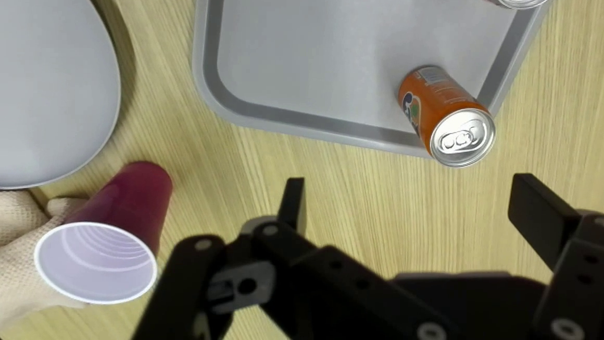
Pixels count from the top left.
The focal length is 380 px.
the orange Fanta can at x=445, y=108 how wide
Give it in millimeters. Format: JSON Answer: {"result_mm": 54}
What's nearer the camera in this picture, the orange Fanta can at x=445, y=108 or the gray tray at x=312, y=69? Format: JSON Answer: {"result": "orange Fanta can"}
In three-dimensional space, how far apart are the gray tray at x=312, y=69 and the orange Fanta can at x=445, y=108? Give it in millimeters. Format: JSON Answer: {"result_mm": 137}
